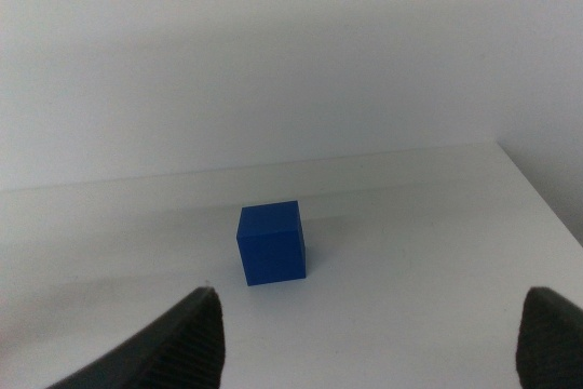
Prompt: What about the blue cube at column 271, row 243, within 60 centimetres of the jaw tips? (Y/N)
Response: Y

